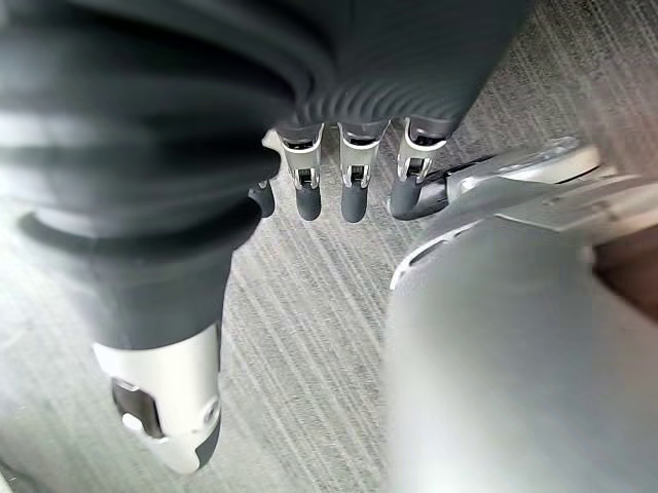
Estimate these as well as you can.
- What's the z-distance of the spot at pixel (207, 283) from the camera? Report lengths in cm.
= 6.4
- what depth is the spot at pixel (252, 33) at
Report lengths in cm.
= 4.6
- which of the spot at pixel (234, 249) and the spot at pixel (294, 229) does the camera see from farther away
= spot at pixel (294, 229)
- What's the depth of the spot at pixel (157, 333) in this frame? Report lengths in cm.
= 6.2
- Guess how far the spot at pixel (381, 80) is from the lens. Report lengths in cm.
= 7.3
